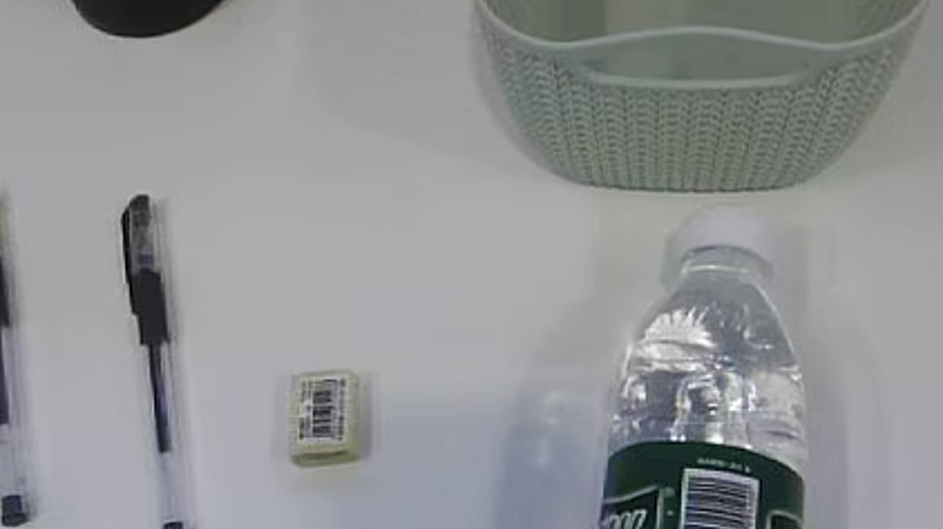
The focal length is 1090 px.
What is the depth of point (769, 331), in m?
0.35
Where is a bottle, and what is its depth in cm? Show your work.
Location: (702, 514)
Edges: (607, 480), (800, 498)
Apparent size = sqrt((800 - 607)**2 + (498 - 480)**2) = 194 px
True size ~ 5.5 cm
Distance = focal length * true size / apparent size = 1090 * 5.5 / 194 = 30.9 cm
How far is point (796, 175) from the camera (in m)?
0.41
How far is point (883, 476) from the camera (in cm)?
36.2
